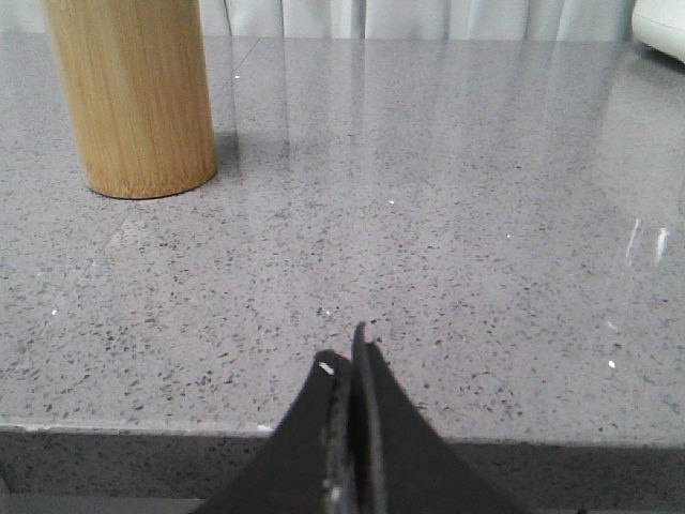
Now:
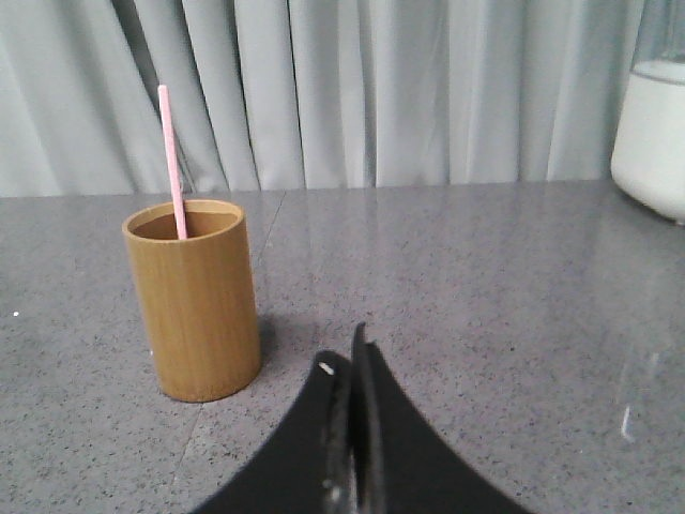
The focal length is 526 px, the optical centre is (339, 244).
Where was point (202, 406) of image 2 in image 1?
[138, 203]
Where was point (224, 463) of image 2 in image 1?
[158, 252]
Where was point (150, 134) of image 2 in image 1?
out of view
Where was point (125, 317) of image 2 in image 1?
[55, 127]
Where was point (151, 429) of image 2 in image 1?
[69, 221]
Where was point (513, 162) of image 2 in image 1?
[522, 16]
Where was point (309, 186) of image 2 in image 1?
[288, 35]
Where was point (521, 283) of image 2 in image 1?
[529, 116]
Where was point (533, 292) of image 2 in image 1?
[543, 124]
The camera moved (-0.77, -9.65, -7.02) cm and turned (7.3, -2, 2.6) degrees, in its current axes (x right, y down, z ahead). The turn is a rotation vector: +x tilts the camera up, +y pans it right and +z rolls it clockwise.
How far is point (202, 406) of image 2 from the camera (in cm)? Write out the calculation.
Same point in image 1: (138, 203)
Lens distortion: small
Corrected for the turn = (138, 203) rotated by (-7.3, 2, -2.6) degrees = (159, 279)
Disparity in y = 279 − 406 = -127 px
Pixels from centre = 279 − 244 = 35 px
Depth = (focal length × move down − pixels from centre × move ahead) ÷ disparity = (526 × (-9.65) − 35 × (-7.02)) ÷ (-127) = (-5075.9 − (-245.7)) ÷ (-127) = -4830.2 ÷ (-127) = 38.0 cm
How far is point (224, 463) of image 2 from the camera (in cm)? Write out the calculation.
Same point in image 1: (158, 252)
Lens distortion: small
Corrected for the turn = (158, 252) rotated by (-7.3, 2, -2.6) degrees = (179, 327)
Disparity in y = 327 − 463 = -136 px
Pixels from centre = 327 − 244 = 83 px
Depth = (focal length × move down − pixels from centre × move ahead) ÷ disparity = (526 × (-9.65) − 83 × (-7.02)) ÷ (-136) = (-5075.9 − (-582.66)) ÷ (-136) = -4493.24 ÷ (-136) = 33.0 cm
